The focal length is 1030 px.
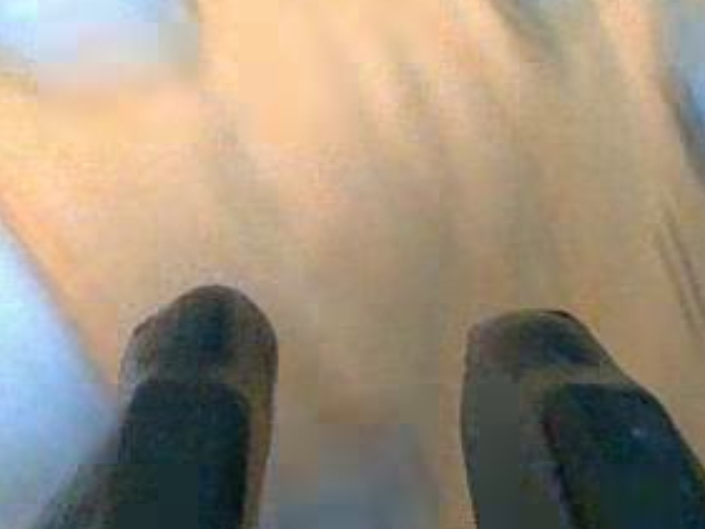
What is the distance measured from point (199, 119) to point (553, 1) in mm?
183

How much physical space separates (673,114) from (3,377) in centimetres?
33.3

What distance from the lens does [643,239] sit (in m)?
0.475

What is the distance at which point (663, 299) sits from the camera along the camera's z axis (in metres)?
0.485

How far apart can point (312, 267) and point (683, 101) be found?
22.6 centimetres

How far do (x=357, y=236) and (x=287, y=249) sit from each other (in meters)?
0.030

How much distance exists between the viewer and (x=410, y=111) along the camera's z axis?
41.3 centimetres

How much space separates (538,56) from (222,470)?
401 millimetres

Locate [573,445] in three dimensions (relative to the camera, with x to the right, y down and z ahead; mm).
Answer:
(15, 13, 72)

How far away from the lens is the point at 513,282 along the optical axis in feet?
1.398

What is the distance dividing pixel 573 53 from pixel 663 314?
0.423 feet

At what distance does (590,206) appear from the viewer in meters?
0.449

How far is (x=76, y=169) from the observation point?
0.355 m

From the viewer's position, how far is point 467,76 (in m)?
0.427

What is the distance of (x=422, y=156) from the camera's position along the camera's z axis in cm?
40.7

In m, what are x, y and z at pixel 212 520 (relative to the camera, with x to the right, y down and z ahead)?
(-0.009, 0.016, 0.064)

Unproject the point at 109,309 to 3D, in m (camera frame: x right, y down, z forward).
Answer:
(-0.080, 0.015, 0.334)

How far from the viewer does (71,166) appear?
1.165 ft
